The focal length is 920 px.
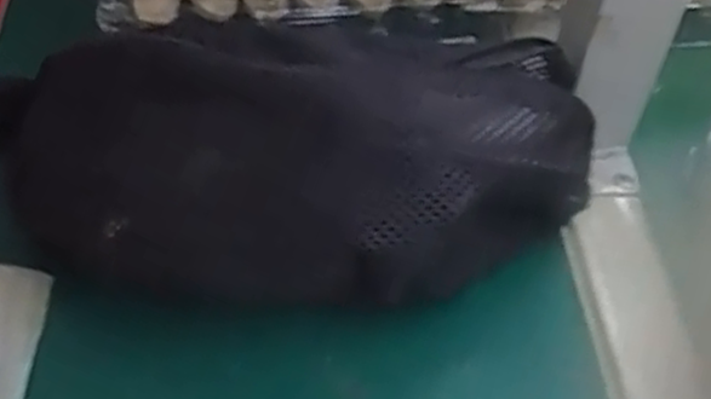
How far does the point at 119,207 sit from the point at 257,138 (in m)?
0.069

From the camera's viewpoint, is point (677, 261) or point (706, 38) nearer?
point (677, 261)

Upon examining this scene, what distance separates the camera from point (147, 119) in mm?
401

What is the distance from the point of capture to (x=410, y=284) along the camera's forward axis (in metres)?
0.400

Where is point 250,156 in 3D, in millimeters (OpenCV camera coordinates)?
(-46, -19, 399)

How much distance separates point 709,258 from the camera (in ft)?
1.421

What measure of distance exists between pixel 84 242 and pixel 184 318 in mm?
57

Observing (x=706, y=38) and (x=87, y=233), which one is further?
(x=706, y=38)

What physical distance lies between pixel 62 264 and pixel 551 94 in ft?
0.770

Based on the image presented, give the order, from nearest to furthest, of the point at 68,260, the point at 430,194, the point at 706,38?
1. the point at 430,194
2. the point at 68,260
3. the point at 706,38

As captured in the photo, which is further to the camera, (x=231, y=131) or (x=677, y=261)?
(x=677, y=261)

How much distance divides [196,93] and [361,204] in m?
0.087

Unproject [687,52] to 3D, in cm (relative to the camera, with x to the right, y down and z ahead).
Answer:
(20.6, -9.1, 57.3)

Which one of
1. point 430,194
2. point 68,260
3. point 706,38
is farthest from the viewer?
point 706,38

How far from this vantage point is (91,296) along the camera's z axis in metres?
0.411

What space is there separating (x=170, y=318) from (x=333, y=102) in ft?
0.396

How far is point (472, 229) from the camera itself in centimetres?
38.7

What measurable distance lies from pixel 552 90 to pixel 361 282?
0.411ft

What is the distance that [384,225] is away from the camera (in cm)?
38.7

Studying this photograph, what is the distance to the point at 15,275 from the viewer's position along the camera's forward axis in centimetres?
41.5

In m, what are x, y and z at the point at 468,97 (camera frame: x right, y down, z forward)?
(0.049, -0.045, 0.403)

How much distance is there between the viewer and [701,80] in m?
0.583

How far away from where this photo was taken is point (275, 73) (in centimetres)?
39.8
